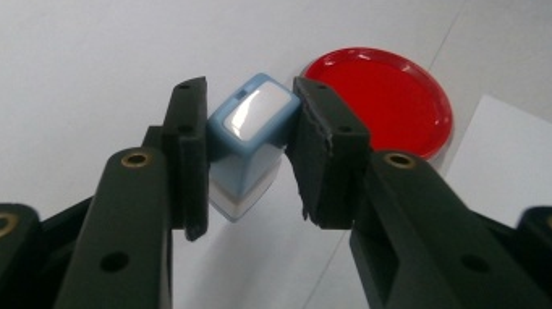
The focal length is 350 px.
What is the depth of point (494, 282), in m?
0.05
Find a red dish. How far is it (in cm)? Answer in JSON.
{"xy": [390, 91], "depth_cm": 18.3}
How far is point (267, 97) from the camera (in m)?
0.10
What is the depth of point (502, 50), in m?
0.22
